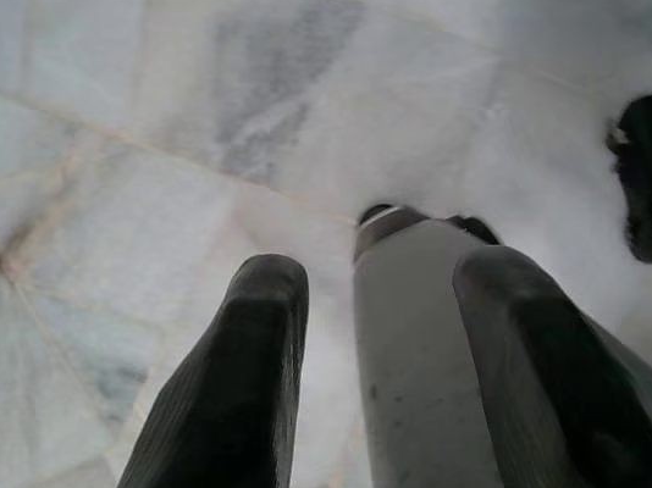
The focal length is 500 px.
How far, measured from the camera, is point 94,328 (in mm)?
700

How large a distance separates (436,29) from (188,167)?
0.349 metres

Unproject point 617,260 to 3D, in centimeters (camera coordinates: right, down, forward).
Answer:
(36.4, 2.1, 59.6)

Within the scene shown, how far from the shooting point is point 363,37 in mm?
591

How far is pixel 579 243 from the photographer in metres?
0.600

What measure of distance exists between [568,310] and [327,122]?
0.562 meters

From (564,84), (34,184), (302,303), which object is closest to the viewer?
(302,303)

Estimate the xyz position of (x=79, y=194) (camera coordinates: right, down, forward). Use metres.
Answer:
(-0.322, -0.065, 0.664)

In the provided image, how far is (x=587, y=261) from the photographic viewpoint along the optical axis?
602mm

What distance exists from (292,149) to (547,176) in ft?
1.040

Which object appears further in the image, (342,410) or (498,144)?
(342,410)

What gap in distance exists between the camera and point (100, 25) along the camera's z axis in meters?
0.624

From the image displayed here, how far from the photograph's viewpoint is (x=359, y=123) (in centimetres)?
60.9

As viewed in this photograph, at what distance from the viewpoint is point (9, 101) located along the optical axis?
65.3cm

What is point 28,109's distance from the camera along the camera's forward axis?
25.67 inches

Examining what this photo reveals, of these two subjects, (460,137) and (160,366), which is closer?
(460,137)

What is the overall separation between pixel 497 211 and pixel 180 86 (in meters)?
0.426
